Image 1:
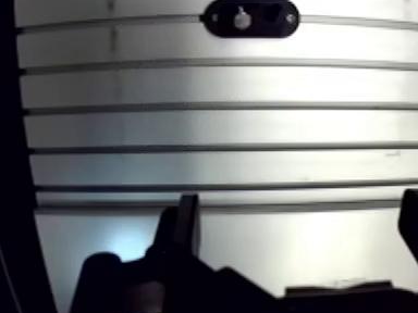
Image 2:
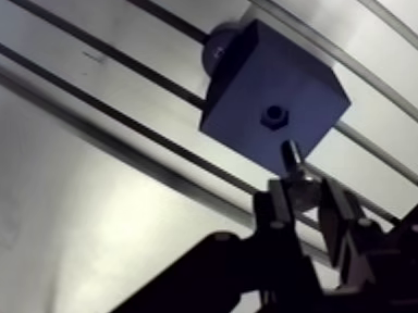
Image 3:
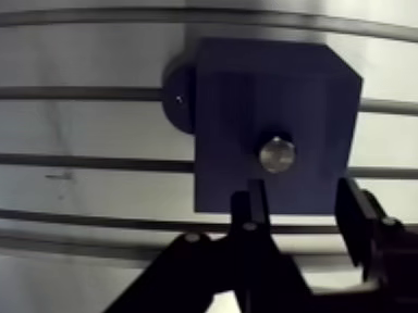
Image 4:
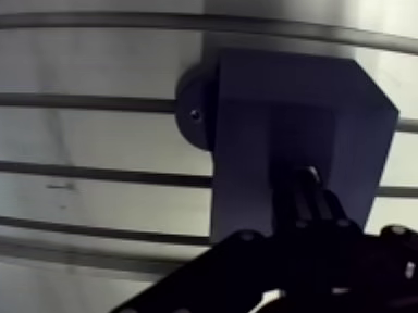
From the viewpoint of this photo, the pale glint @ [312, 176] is 170 mm away.
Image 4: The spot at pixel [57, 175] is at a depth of 267 mm.
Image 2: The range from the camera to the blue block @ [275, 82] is 262 mm.
